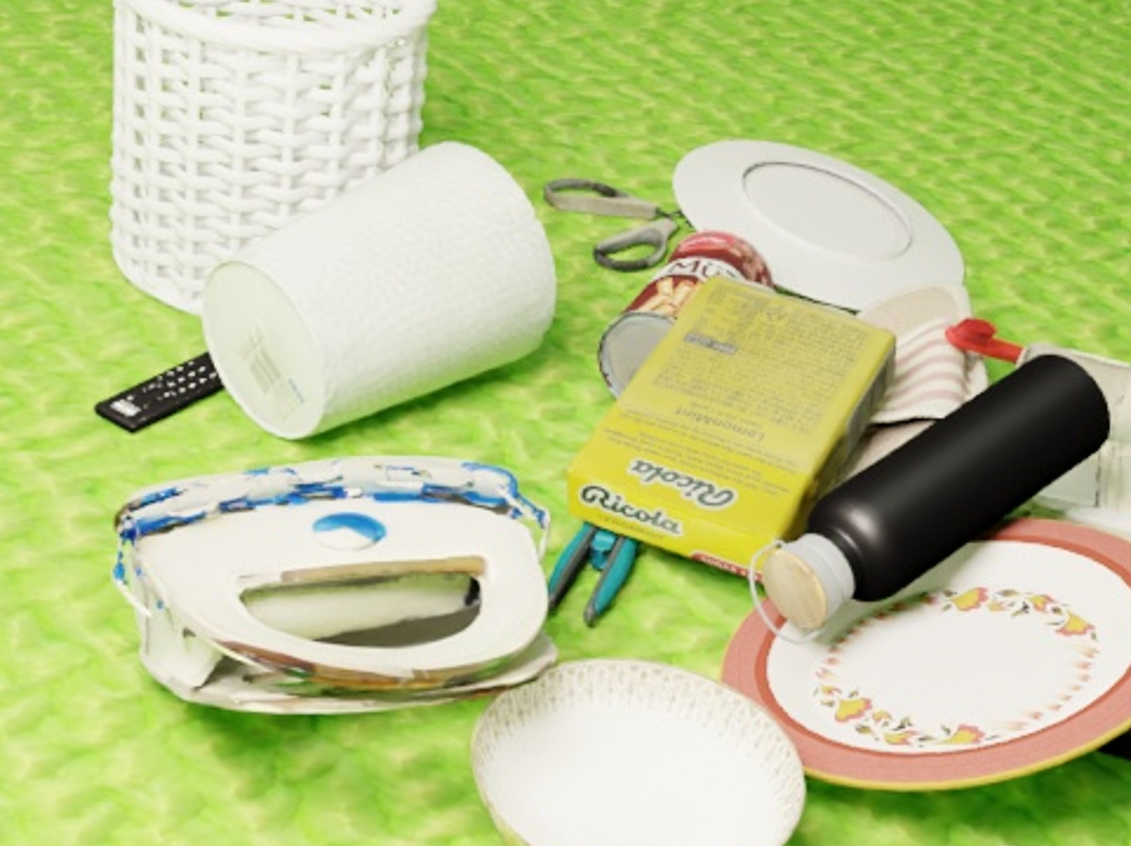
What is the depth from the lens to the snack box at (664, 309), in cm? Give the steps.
Edges: (597, 360), (754, 248)
True size across the line of sight ≈ 11.5 cm
Size in the image = √((754 − 597)² + (360 − 248)²) = 193 px
Focal length ≈ 2160 px
Depth = focal length × true size ÷ size in the image = 2160 × 11.5 ÷ 193 = 128.7 cm
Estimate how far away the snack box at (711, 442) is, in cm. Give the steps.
Edges: (789, 295), (674, 553)
True size across the line of sight ≈ 15.1 cm
Size in the image = √((789 − 674)² + (553 − 295)²) = 282 px
Depth = focal length × true size ÷ size in the image = 2160 × 15.1 ÷ 282 = 115.7 cm
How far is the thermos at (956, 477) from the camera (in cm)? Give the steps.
Edges: (770, 604), (1100, 386)
True size across the line of sight ≈ 20.1 cm
Size in the image = √((1100 − 770)² + (604 − 386)²) = 396 px
Depth = focal length × true size ÷ size in the image = 2160 × 20.1 ÷ 396 = 109.6 cm
